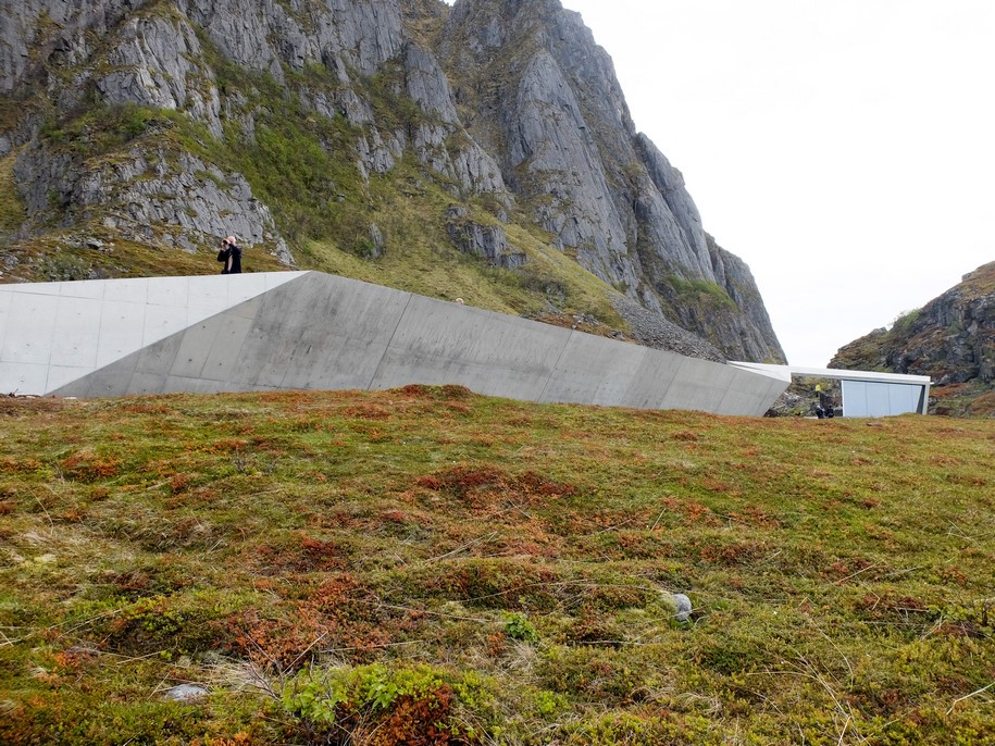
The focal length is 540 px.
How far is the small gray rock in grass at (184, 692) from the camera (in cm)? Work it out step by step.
Opposite edges: (165, 692), (208, 692)
Physical span ≈ 32.3 cm
Span in the image = 208 − 165 = 43 px
Depth = focal length × physical span ÷ span in the image = 540 × 32.3 ÷ 43 = 405.6 cm
